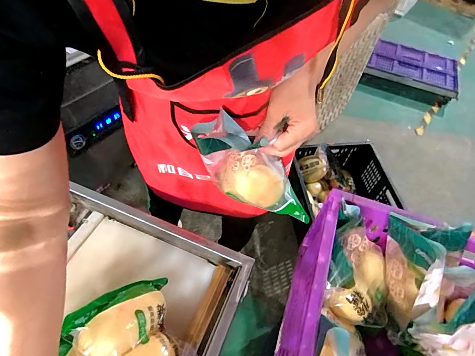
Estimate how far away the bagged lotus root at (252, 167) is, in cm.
48.4
